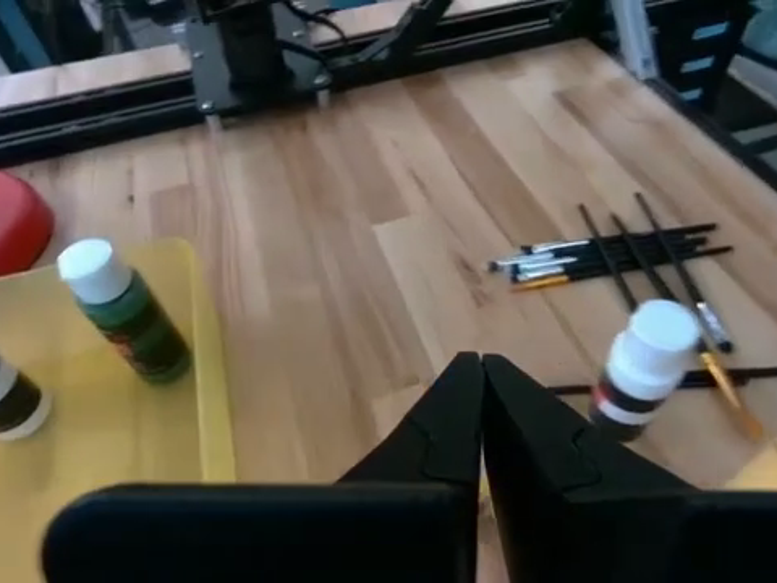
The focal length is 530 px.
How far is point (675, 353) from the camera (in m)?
0.220
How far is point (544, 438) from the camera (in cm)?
7.0
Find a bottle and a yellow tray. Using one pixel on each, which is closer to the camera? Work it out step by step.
Bottle: at (649, 353), depth ~ 22.4 cm
Yellow tray: at (128, 431), depth ~ 30.7 cm
Compare the depths: 22.4 < 30.7
Closer to the camera: bottle
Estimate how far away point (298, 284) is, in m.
0.376
